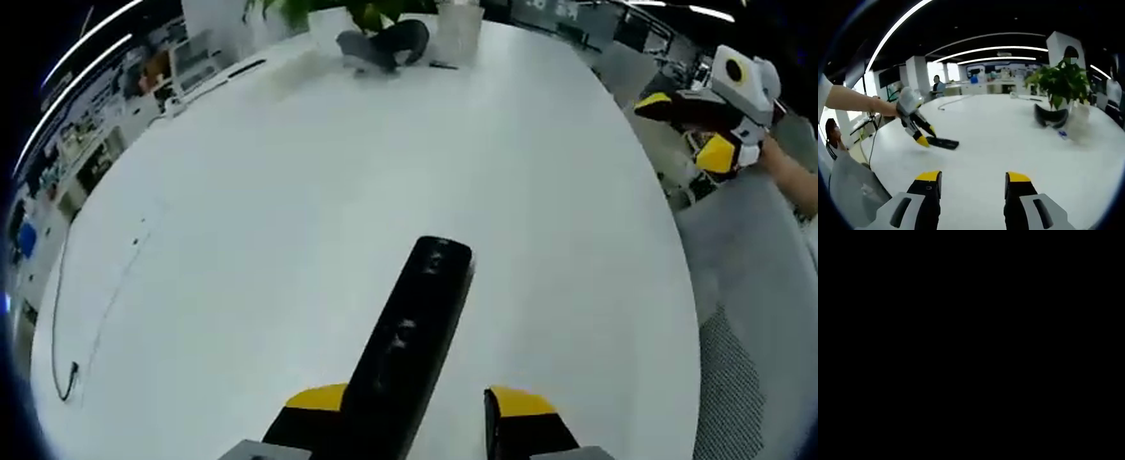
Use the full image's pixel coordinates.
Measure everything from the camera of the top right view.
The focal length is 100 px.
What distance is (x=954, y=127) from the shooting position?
18.25 inches

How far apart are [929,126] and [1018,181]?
334 mm

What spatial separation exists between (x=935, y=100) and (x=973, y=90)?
170.4 cm

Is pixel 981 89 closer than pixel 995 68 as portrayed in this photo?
Yes

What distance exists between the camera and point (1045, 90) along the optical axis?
1.240 ft

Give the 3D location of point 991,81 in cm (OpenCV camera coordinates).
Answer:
(69.1, -150.6, 340.5)

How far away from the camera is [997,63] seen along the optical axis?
15.395 ft

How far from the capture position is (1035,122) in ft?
1.323

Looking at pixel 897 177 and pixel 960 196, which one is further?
pixel 897 177

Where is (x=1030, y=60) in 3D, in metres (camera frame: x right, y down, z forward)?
(3.214, -3.402, 4.075)

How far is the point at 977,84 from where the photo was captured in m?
2.818

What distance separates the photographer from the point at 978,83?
325.6 cm

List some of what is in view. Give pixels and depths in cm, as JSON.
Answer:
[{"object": "remote", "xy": [944, 143], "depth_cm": 33.5}]

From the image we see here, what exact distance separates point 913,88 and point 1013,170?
4.134 meters

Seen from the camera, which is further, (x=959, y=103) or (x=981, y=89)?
(x=981, y=89)

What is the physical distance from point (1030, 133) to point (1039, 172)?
17.8 cm

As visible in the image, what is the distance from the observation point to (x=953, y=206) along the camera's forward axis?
149 millimetres

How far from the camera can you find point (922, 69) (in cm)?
320.0
